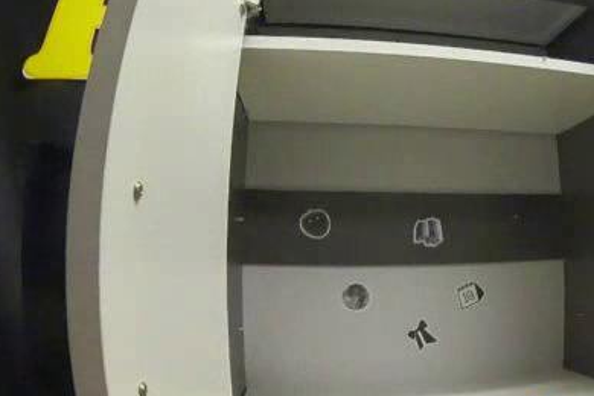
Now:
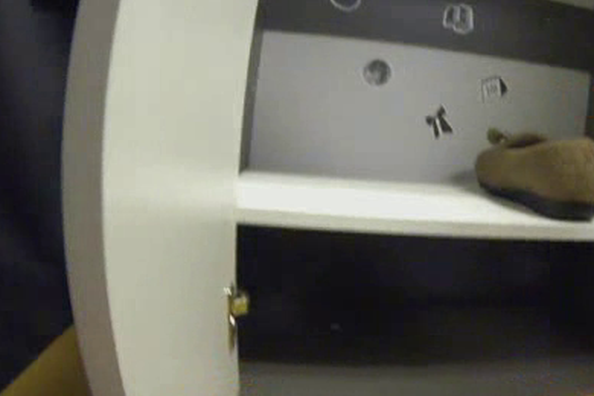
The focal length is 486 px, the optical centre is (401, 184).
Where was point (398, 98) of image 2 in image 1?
[379, 319]
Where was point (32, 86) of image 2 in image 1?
[26, 292]
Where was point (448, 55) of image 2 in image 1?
[422, 270]
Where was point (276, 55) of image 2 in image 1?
[255, 290]
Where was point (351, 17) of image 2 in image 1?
[323, 246]
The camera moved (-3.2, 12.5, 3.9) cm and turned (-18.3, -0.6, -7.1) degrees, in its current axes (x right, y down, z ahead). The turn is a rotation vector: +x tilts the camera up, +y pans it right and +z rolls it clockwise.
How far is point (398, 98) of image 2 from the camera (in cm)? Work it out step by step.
In image 1: (379, 319)
Lens distortion: too large to triangulate
Depth by eye ≈ 67.1 cm
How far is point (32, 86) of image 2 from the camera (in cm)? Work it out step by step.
In image 1: (26, 292)
Lens distortion: too large to triangulate
Depth by eye ≈ 72.0 cm
